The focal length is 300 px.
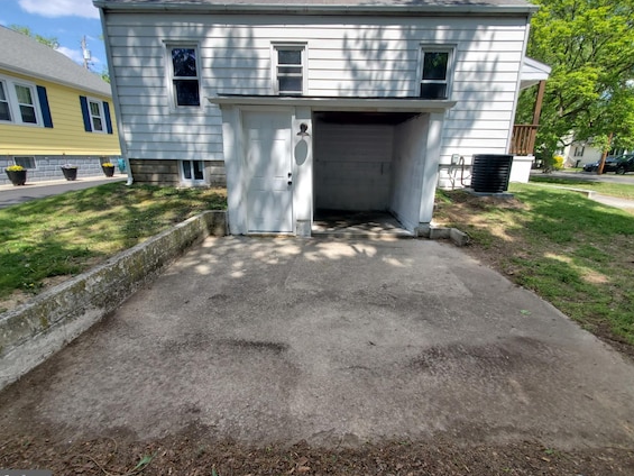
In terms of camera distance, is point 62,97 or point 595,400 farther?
point 62,97

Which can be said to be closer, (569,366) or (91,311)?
(569,366)

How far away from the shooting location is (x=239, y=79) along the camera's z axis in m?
7.95

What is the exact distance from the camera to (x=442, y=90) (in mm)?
8058

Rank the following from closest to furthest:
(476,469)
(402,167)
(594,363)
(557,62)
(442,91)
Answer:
(476,469) → (594,363) → (402,167) → (442,91) → (557,62)

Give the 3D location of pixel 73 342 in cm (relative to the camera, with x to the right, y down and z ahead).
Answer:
(-204, 88, 260)

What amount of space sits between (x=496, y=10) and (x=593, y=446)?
941 cm

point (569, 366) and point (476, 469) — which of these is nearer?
point (476, 469)

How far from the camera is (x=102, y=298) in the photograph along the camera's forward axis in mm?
2979

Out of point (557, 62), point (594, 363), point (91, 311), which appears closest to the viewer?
point (594, 363)

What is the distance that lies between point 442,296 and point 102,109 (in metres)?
18.5

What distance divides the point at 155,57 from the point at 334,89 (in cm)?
476

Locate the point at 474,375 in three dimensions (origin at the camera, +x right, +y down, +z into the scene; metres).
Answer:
(1.17, 1.02, 2.23)

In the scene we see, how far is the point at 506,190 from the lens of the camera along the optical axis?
767cm

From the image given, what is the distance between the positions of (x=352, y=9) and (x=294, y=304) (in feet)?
25.6

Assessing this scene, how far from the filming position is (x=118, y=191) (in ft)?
25.0

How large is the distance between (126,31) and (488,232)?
9.84m

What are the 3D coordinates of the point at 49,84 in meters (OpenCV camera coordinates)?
(-10.80, -6.23, 12.22)

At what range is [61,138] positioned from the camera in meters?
12.9

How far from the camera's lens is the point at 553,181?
14.3 meters

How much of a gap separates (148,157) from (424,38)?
8.09 meters

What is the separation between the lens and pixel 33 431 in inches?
70.1

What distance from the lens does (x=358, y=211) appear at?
823cm
